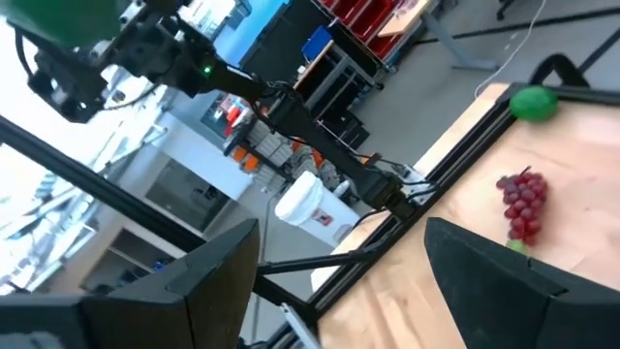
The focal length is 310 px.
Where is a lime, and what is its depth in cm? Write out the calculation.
Position in the image: (535, 100)
Edge pixels: (533, 86), (533, 121)
Apparent span = 121 - 86 = 35 px
Real span ≈ 6.5 cm
Distance from the camera = focal length * real span / apparent span = 310 * 6.5 / 35 = 57.6 cm
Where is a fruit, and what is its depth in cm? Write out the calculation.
Position in the image: (524, 187)
Edge pixels: (519, 174), (534, 243)
Apparent span = sqrt((534 - 519)^2 + (243 - 174)^2) = 71 px
Real span ≈ 11.6 cm
Distance from the camera = focal length * real span / apparent span = 310 * 11.6 / 71 = 50.6 cm
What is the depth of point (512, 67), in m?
2.223
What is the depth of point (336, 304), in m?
0.776
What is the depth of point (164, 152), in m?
5.169
